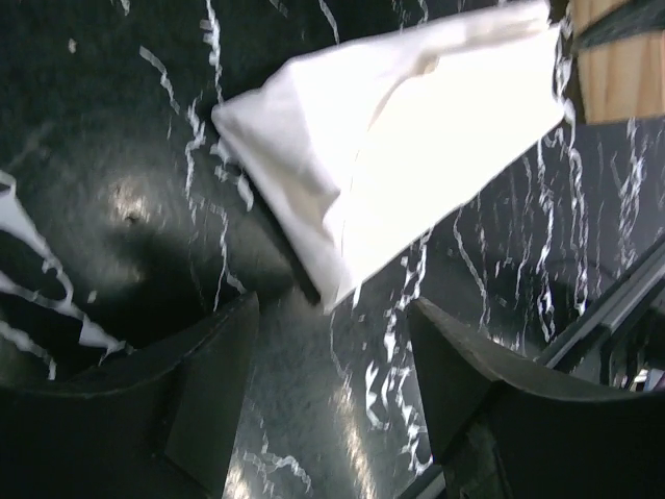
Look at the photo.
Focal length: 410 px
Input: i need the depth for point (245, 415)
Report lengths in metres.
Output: 0.157 metres
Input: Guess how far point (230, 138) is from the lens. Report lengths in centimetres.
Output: 13.5 centimetres
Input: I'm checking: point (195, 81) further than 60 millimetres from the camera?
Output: yes
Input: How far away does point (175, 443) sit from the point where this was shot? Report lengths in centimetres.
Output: 8.2 centimetres
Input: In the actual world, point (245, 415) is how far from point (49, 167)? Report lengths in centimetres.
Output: 10.7 centimetres
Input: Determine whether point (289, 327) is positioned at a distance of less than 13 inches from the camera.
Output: yes
